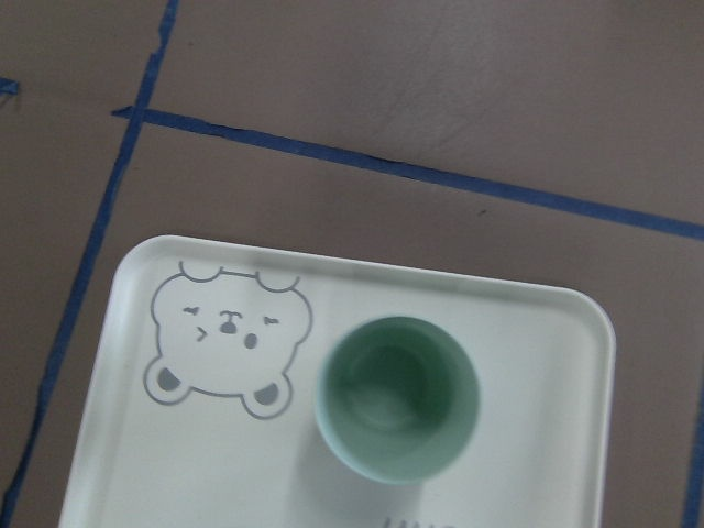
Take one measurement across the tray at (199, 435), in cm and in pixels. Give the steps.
True size ≈ 31.4 cm
Edge pixels: (91, 379), (607, 425)
Size in the image = √((607 - 91)² + (425 - 379)²) = 518 px
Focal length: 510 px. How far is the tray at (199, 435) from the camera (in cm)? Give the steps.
Depth = focal length · true size / size in the image = 510 · 31.4 / 518 = 30.9 cm
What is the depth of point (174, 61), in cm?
35.0
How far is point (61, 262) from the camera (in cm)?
32.9
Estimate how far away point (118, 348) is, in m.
0.316
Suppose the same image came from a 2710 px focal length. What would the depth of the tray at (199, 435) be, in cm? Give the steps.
Depth = focal length · true size / size in the image = 2710 · 31.4 / 518 = 164.3 cm
